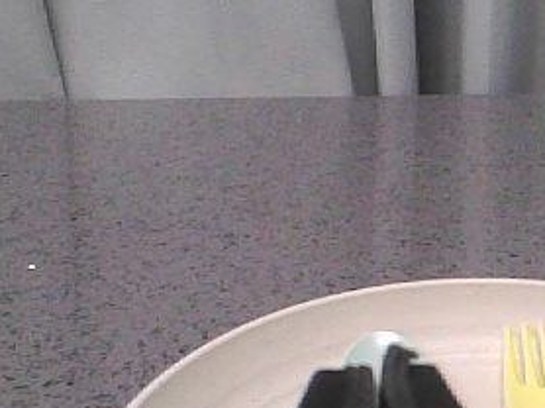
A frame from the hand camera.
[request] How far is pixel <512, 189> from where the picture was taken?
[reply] ~46.8cm
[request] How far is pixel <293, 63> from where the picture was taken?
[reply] ~65.3cm
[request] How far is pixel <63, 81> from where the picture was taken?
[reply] ~67.5cm
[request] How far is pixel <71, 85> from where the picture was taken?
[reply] ~67.5cm
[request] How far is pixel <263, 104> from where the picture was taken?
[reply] ~64.2cm
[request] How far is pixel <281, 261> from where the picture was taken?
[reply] ~40.2cm
